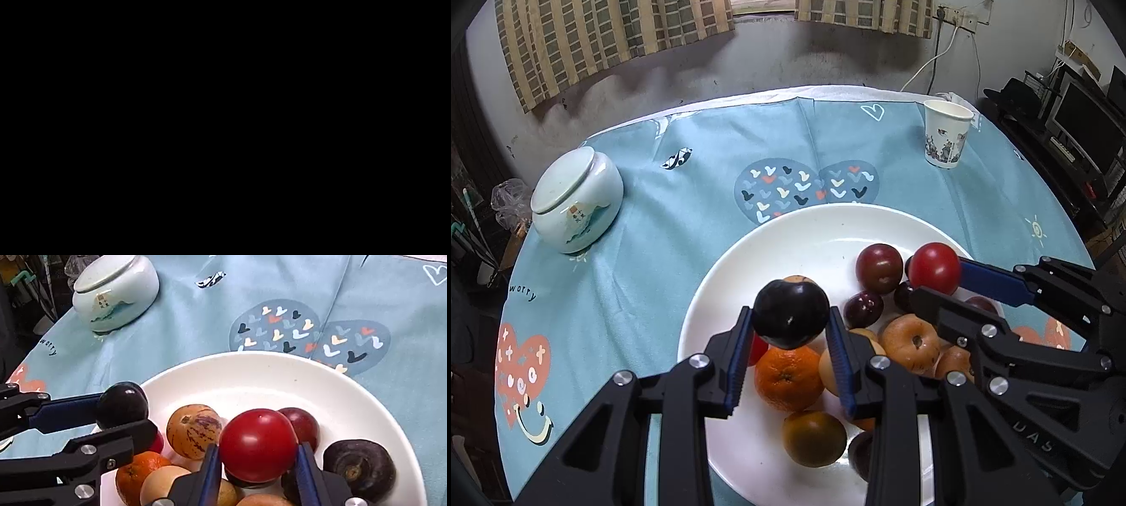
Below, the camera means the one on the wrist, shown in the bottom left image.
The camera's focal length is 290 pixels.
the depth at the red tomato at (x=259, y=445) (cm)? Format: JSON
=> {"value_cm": 10.8}
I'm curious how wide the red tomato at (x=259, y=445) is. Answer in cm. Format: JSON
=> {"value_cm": 3.2}
